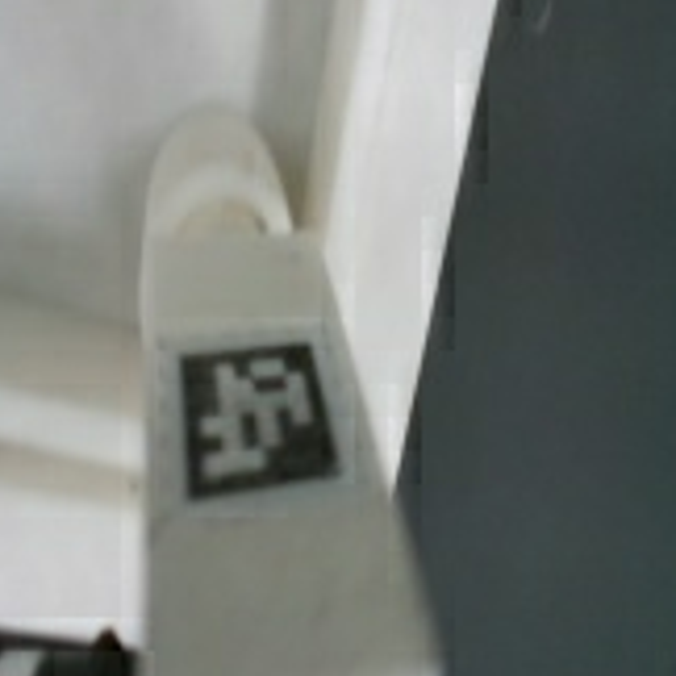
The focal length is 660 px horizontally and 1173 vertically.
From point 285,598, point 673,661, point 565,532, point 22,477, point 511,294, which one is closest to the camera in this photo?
point 285,598

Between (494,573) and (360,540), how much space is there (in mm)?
137

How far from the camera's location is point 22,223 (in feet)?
0.50

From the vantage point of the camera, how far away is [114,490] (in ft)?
0.48

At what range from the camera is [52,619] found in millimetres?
149

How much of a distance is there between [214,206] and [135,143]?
0.03 m

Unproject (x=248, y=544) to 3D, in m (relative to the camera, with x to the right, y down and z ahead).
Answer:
(-0.012, 0.015, 0.085)

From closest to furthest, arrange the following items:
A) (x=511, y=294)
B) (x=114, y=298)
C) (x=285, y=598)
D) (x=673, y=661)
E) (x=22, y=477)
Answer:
(x=285, y=598) → (x=22, y=477) → (x=114, y=298) → (x=511, y=294) → (x=673, y=661)

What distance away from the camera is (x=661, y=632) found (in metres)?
0.24

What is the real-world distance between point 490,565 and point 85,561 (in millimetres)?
123

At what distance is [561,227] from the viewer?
186 mm

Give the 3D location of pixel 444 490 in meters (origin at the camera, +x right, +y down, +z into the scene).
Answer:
(0.032, 0.026, 0.200)

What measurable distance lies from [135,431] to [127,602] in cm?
2.4

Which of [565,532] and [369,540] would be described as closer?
[369,540]

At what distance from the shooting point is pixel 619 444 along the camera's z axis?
0.689 feet

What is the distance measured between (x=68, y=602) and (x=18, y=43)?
0.07 m

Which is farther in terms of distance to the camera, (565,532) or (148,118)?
(565,532)

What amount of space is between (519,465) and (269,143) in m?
0.10

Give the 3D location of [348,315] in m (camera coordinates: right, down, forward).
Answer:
(0.002, -0.003, 0.148)

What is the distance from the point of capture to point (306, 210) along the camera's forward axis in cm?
16.1

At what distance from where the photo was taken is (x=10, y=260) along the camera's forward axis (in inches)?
6.10

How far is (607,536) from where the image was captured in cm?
21.9
